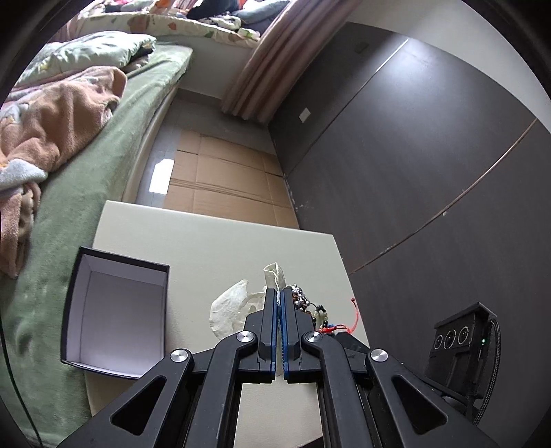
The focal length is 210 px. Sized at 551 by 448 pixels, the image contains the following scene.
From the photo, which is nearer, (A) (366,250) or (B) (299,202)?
(A) (366,250)

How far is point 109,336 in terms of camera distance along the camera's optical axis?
6.14 inches

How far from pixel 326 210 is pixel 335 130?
43.4 centimetres

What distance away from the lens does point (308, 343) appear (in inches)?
3.00

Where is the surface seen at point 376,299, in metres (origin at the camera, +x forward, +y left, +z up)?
(0.692, -0.362, -0.219)

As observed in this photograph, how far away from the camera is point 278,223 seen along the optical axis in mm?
1065

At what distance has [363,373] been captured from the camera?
0.205ft

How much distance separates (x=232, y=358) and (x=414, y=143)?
84.5cm

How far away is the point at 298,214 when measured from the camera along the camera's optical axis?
1.156m

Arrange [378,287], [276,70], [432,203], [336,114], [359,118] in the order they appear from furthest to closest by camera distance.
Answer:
[276,70] → [336,114] → [359,118] → [378,287] → [432,203]

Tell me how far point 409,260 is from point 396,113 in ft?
1.945

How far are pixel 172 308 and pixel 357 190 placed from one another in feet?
2.678

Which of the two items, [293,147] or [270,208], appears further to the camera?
[293,147]

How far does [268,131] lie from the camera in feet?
5.286

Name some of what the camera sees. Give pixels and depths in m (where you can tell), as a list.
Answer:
- thin plastic bag [230,312]
- open box [117,314]: 0.174 m

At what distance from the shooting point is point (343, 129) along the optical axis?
3.002 ft

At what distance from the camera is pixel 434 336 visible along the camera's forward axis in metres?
0.475

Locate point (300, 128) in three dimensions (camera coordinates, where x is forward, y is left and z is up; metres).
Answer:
(1.230, -0.148, 0.720)
